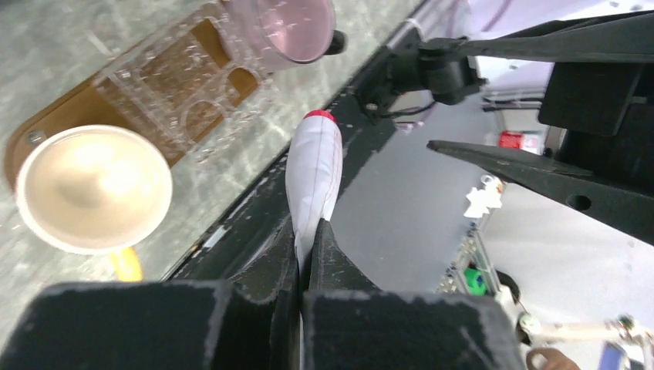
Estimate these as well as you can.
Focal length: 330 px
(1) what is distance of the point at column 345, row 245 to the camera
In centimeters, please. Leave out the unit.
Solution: 54.1
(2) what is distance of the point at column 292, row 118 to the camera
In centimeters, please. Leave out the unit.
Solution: 44.8
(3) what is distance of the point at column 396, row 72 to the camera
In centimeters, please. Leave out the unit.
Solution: 53.1
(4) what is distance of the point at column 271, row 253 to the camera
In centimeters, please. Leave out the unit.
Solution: 10.1
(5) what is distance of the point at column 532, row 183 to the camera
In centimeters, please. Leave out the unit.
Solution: 17.6
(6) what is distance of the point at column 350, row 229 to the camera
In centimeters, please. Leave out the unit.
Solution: 54.3
